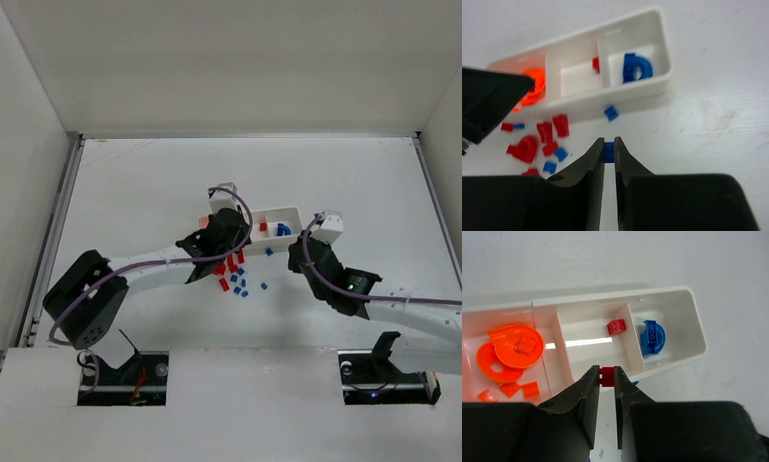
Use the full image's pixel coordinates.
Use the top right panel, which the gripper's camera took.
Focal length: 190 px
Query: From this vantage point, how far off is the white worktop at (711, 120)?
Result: 0.236 m
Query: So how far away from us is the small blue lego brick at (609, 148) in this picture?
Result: 0.136 m
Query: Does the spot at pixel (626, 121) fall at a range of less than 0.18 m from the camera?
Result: Nope
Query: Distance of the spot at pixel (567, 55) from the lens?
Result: 0.293 m
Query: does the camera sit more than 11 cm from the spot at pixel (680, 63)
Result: Yep
